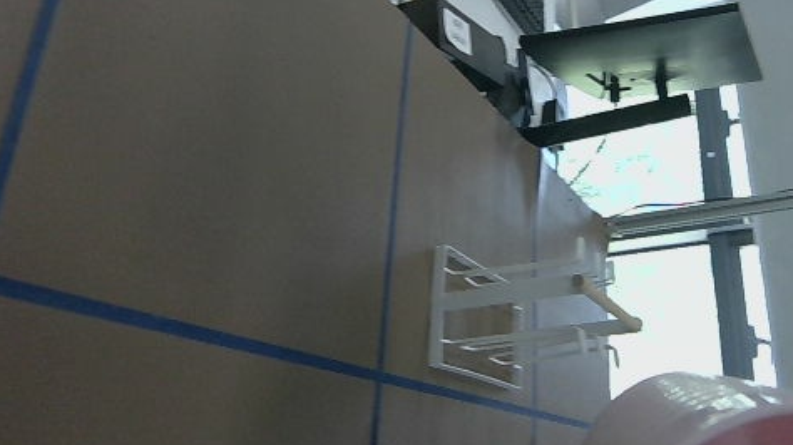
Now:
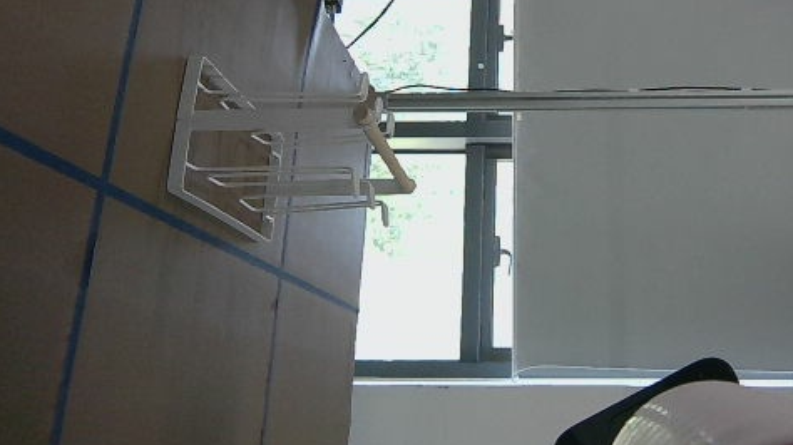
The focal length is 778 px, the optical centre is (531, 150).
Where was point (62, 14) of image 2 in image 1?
[337, 248]
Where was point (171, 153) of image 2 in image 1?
[429, 334]
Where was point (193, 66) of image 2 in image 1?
[439, 255]
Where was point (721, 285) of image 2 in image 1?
out of view
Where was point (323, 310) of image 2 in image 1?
[575, 438]
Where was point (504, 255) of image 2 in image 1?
[762, 345]
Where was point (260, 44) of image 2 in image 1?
[492, 214]
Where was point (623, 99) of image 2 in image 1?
out of view
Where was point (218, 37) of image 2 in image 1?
[456, 221]
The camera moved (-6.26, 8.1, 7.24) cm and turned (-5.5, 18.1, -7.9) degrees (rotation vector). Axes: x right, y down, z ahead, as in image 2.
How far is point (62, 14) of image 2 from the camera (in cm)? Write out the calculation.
Same point in image 1: (337, 248)
Lens distortion: small
Without the rotation = (337, 248) rotated by (5.5, -18.1, 7.9) degrees = (37, 131)
Shift in y = 131 − 14 = 117 px
Pixels from centre = 131 − 150 = -19 px
Depth = (focal length × move down − pixels from centre × move ahead) / shift = (778 × 8.1 − (-19) × 7.24) / 117 = (6301.8 − (-137.56)) / 117 = 6439.36 / 117 = 55.0 cm
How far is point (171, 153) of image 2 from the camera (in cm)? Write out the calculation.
Same point in image 1: (429, 334)
Lens distortion: small
Without the rotation = (429, 334) rotated by (5.5, -18.1, 7.9) degrees = (141, 236)
Shift in y = 236 − 153 = 83 px
Pixels from centre = 236 − 150 = 86 px
Depth = (focal length × move down − pixels from centre × move ahead) / shift = (778 × 8.1 − 86 × 7.24) / 83 = (6301.8 − 622.64) / 83 = 5679.16 / 83 = 68.4 cm
